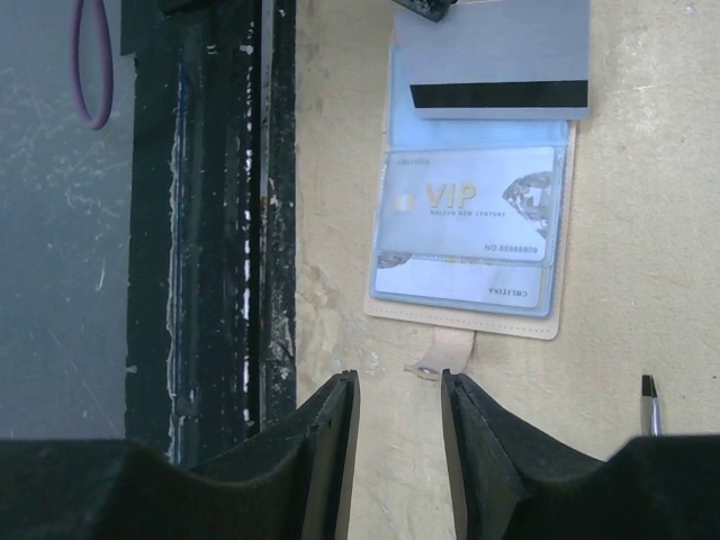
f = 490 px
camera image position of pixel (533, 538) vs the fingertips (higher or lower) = lower
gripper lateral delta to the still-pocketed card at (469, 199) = 3.3 cm to the right
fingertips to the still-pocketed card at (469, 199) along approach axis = 11.0 cm
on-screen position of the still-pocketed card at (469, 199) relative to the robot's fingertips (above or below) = above
